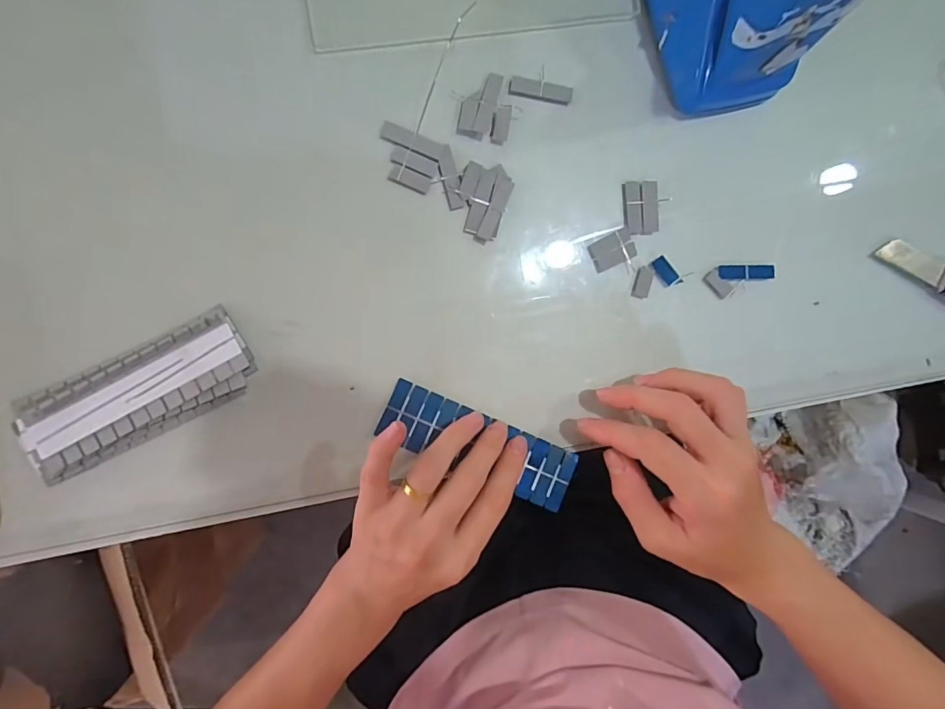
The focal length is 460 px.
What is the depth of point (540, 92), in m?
0.284
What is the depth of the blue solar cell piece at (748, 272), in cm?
30.3
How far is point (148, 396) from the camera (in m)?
0.262
